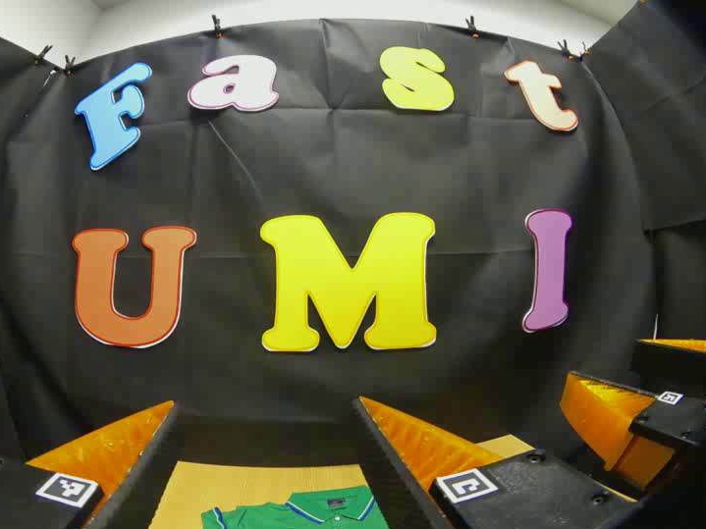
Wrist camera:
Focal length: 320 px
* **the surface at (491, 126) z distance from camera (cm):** 69
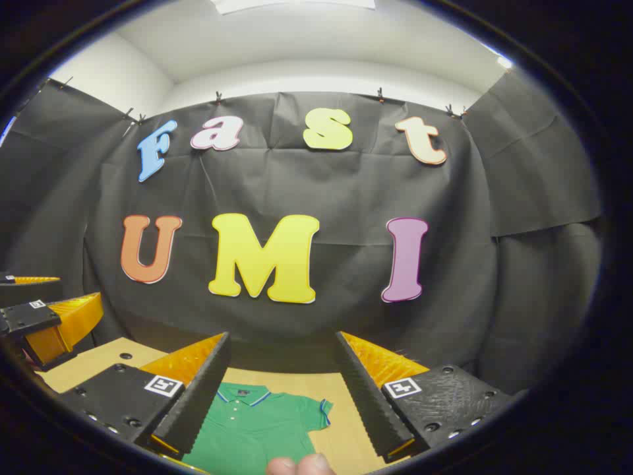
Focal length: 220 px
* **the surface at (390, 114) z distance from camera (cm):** 80
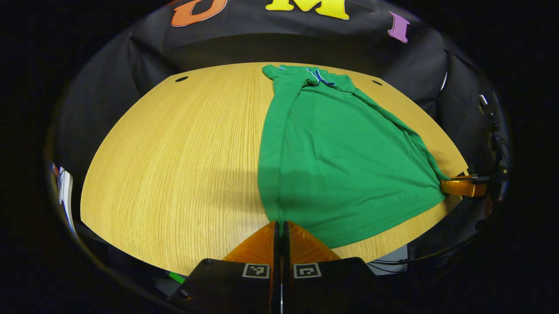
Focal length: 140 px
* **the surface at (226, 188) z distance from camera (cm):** 15
